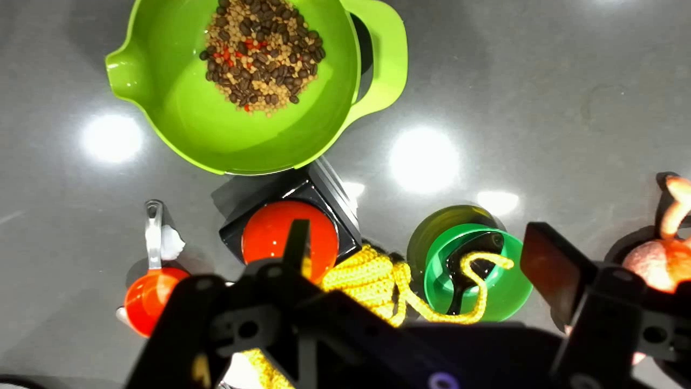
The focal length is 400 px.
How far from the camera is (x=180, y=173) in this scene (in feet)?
1.432

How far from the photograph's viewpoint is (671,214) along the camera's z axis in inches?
17.40

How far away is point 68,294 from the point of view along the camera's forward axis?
0.482 m

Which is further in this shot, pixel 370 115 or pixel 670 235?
pixel 670 235

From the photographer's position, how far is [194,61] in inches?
15.24

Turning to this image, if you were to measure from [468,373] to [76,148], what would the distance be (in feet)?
1.573

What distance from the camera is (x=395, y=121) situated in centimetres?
42.2

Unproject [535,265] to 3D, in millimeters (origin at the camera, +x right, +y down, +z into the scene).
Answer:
(72, 27, 152)

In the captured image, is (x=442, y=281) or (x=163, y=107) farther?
(x=442, y=281)

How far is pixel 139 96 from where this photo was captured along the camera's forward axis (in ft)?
1.085

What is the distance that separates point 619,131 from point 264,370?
478 millimetres

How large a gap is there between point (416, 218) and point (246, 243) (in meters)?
0.198

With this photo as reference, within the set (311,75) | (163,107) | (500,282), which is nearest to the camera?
(163,107)

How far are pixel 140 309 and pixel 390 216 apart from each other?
1.011 ft

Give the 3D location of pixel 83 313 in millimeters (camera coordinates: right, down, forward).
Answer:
(-326, 146, 491)

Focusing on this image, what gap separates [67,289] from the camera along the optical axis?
480mm

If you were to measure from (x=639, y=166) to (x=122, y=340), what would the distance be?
2.138ft

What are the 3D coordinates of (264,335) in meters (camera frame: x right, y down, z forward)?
(-0.024, 0.041, 0.115)

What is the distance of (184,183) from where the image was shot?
0.440m

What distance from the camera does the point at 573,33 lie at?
0.398 m

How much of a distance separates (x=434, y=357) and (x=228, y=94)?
37.8cm

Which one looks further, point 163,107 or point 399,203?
point 399,203

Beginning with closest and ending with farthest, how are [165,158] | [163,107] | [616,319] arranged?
[616,319], [163,107], [165,158]
